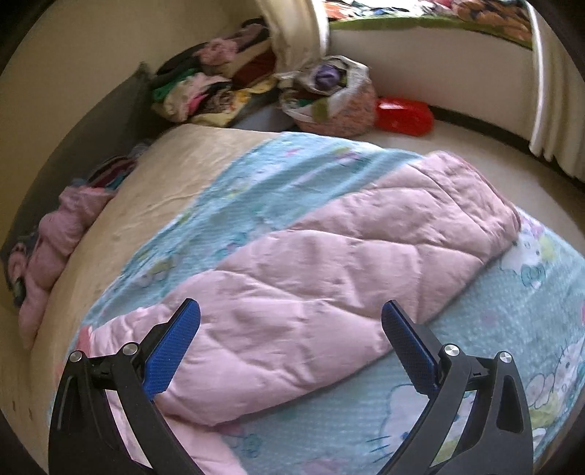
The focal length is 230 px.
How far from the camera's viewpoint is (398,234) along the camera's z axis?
0.581ft

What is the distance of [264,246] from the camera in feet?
0.757

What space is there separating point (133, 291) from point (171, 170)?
0.466 m

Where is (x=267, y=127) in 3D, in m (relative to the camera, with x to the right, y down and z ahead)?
(-0.147, -0.718, 1.298)

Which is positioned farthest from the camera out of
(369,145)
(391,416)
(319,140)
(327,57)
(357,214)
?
(327,57)

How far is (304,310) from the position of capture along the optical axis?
0.170 metres

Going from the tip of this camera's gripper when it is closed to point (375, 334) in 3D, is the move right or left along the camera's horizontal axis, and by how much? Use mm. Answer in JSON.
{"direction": "right", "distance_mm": 59}

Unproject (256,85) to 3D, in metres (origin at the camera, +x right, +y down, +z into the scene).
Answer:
(-0.221, -0.992, 1.181)

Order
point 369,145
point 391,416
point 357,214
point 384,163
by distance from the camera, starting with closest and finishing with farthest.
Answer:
point 391,416
point 357,214
point 384,163
point 369,145

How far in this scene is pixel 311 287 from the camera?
18.3cm

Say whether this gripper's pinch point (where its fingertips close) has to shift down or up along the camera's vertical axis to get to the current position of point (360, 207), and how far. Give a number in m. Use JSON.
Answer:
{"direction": "up", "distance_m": 0.069}

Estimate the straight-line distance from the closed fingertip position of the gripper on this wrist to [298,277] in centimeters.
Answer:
6.4

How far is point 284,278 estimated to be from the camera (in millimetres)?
197

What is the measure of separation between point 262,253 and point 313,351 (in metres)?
0.113

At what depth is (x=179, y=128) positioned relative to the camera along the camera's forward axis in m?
1.091

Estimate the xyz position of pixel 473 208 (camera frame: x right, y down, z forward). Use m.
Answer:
(0.165, -0.029, 0.152)

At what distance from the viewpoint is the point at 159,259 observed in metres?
0.334

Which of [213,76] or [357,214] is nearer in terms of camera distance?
[357,214]

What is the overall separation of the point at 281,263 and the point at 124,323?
0.240 metres

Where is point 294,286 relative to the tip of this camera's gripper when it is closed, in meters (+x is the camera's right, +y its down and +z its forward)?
(0.002, 0.002, 0.059)

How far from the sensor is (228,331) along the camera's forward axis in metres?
0.174

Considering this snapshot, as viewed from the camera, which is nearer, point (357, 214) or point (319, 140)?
point (357, 214)

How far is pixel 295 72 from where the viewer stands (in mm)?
1107

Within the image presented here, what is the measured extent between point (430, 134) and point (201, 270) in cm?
132.7

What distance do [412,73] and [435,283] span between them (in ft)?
4.497

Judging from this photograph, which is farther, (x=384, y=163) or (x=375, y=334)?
(x=384, y=163)

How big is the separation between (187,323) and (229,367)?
83 mm
